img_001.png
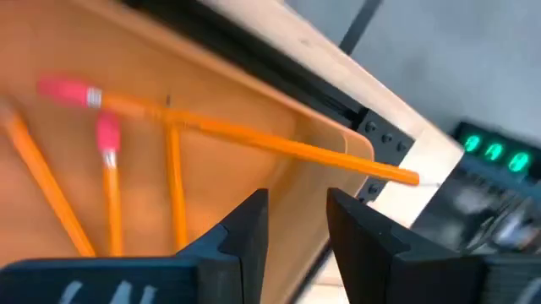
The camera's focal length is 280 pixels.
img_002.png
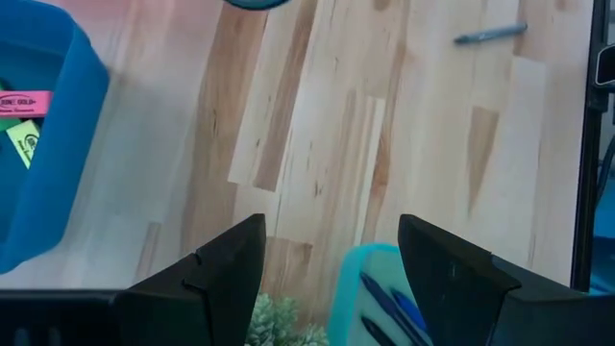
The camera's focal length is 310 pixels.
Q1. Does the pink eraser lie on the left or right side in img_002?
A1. Left

